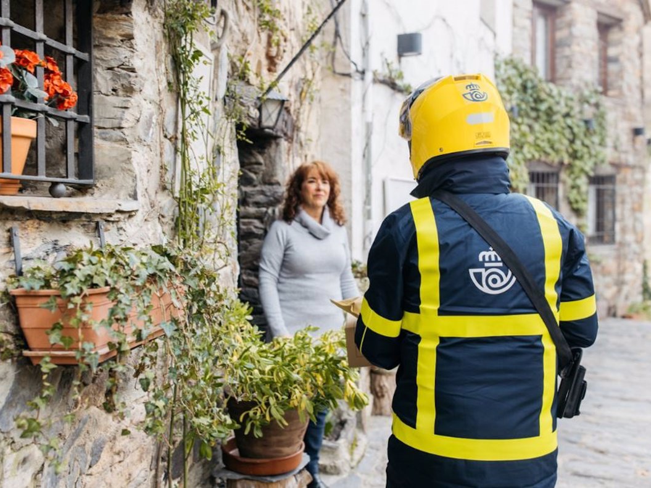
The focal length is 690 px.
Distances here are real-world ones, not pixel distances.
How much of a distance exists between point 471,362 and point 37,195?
144cm

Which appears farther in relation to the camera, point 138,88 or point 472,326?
point 138,88

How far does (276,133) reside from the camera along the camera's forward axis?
3.90 meters

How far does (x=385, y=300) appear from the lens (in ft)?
6.22

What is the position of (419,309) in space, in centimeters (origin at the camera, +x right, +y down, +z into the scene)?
(25, 18, 187)

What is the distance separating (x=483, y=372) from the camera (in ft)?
5.95

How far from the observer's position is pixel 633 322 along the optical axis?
1080 centimetres

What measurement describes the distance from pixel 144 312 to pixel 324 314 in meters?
1.75

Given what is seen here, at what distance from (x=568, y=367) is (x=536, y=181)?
873cm

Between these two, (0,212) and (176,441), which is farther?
(176,441)

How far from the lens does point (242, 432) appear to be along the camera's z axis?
2958 mm

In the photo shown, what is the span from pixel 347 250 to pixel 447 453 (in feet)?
7.02

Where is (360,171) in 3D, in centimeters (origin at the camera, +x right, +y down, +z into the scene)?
(25, -52, 503)

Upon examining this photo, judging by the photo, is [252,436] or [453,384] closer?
[453,384]

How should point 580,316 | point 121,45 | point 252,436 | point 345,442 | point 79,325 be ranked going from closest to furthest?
point 79,325 < point 580,316 < point 121,45 < point 252,436 < point 345,442

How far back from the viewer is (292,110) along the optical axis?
4.35 m

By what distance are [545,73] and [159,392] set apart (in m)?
9.86

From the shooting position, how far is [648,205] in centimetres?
2625

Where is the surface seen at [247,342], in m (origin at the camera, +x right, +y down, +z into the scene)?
(-0.34, 0.42, 2.97)

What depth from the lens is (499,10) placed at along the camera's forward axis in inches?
346

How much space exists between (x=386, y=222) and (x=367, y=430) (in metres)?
3.08

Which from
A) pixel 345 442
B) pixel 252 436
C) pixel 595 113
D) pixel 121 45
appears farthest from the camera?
pixel 595 113

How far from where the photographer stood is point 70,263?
70.8 inches
